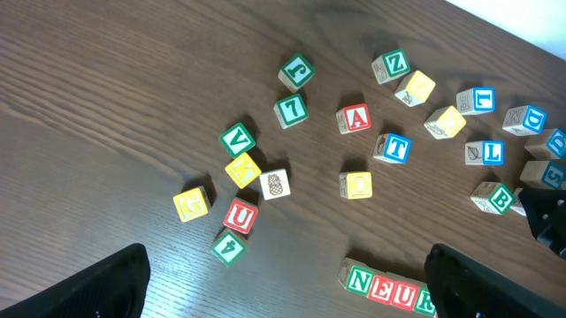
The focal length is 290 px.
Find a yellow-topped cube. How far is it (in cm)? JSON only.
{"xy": [417, 85], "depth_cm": 35.0}
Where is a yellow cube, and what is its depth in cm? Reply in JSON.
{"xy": [242, 169], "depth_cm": 32.0}
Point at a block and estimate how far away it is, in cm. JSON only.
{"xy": [445, 123], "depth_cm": 35.3}
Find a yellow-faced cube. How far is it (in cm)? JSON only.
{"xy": [355, 180], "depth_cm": 33.7}
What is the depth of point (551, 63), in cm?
41.0
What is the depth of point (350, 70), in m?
0.371
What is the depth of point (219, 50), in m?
0.350
